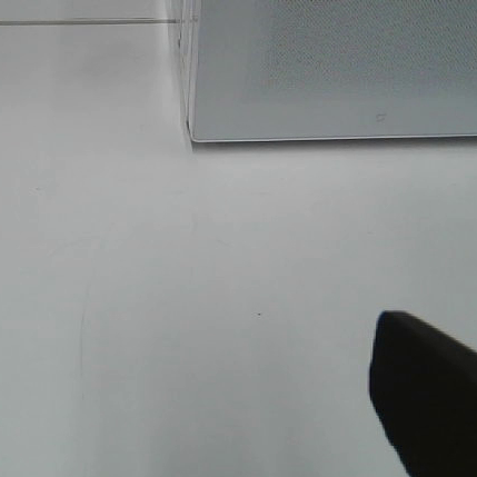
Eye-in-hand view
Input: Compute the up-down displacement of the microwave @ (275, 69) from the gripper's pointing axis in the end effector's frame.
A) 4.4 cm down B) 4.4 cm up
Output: B)
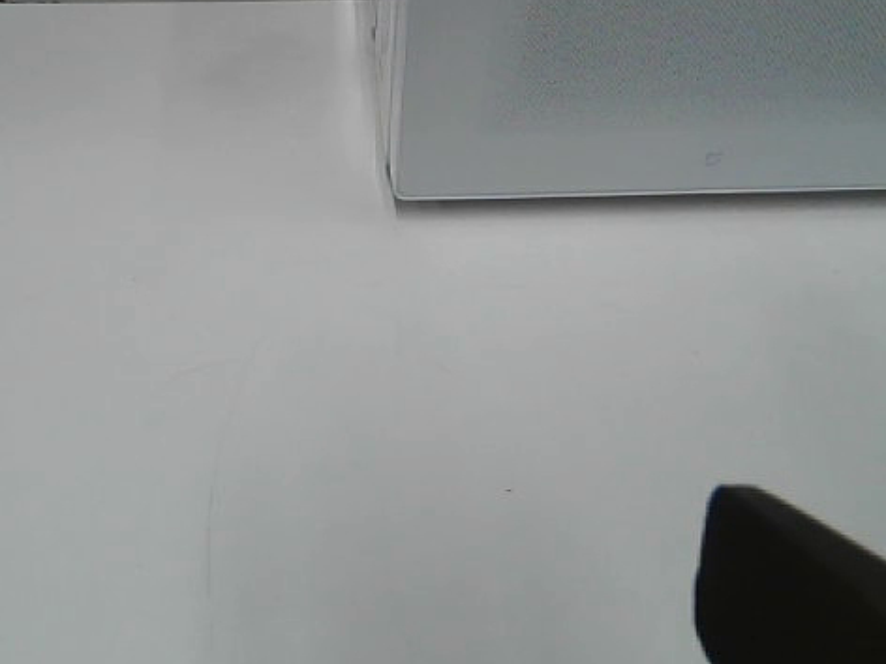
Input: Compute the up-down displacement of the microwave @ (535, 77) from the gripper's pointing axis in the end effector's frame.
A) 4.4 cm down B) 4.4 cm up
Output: B)
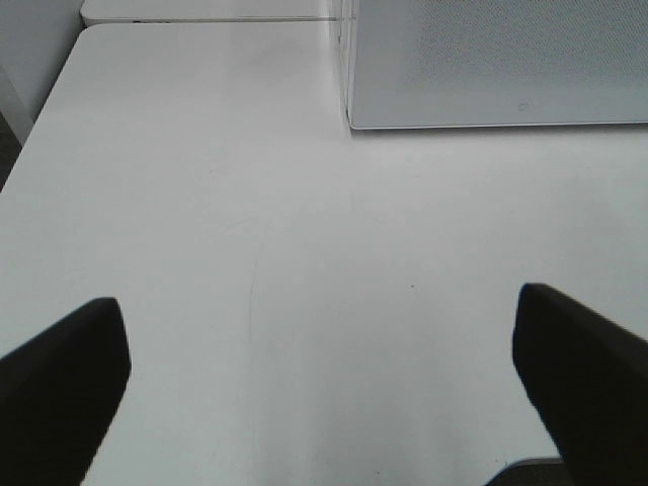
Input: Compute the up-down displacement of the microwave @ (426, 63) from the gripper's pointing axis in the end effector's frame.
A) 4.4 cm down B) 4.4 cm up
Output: B)
